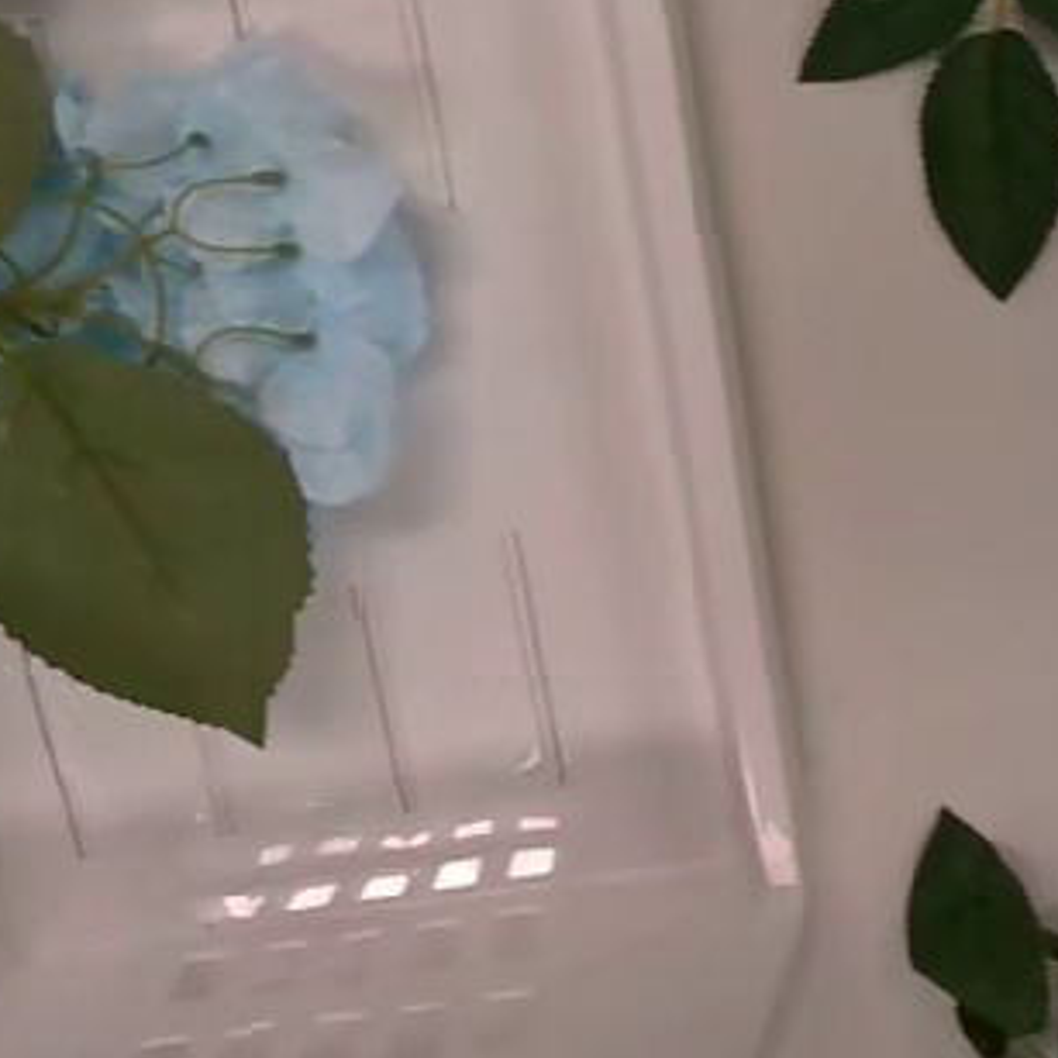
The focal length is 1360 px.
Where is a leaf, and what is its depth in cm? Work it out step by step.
Pixel: (139, 535)
Endpoints: (86, 680), (188, 380)
Apparent size = sqrt((188 - 86)^2 + (680 - 380)^2) = 317 px
Actual size ≈ 8.0 cm
Depth = focal length * actual size / apparent size = 1360 * 8.0 / 317 = 34.3 cm
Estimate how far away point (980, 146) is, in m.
0.39
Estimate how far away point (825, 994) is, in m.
0.45
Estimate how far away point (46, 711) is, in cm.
41.8
